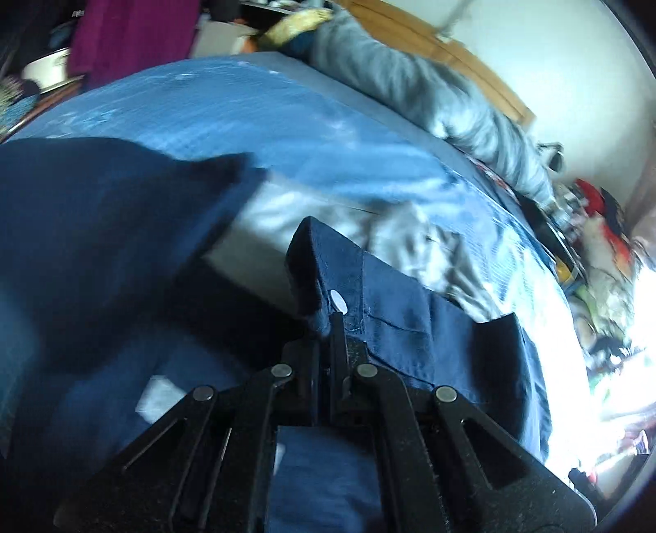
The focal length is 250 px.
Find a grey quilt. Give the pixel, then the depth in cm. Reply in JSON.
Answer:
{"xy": [431, 94], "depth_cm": 69.6}

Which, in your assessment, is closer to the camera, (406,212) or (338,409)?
(338,409)

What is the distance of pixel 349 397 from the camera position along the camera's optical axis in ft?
0.230

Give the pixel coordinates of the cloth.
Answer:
(102, 229)

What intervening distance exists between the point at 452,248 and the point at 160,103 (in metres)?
0.466

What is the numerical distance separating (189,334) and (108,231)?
9.8 cm

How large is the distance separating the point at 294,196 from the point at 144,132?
0.626 ft

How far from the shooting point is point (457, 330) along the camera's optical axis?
0.734 ft

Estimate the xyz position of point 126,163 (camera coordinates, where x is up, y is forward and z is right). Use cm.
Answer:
(9.6, 16.4, -18.2)

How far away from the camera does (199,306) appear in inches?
6.35

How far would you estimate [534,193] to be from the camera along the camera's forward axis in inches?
33.09

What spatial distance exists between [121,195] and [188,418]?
190 millimetres

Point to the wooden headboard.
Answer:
(481,76)

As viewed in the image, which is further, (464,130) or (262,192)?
(464,130)

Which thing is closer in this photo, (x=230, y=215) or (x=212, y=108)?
(x=230, y=215)

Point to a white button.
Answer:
(339,301)

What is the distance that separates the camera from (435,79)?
0.688 meters

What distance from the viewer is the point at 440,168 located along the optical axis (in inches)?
22.61

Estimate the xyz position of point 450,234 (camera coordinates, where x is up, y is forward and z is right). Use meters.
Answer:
(0.050, 0.351, 0.196)

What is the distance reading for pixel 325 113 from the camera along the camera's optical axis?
463 mm

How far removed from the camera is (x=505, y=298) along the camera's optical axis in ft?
1.208

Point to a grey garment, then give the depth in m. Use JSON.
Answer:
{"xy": [410, 242], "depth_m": 0.282}
